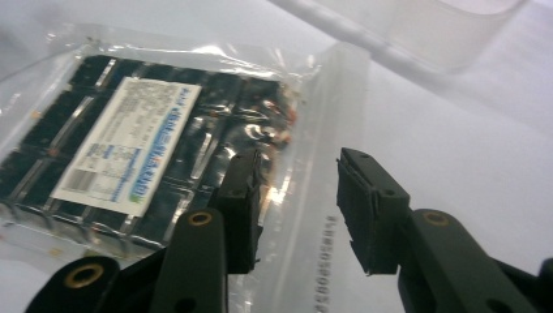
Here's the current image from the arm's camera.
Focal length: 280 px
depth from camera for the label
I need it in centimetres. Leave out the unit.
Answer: 17.4
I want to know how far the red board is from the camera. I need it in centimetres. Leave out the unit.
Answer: No red board in view
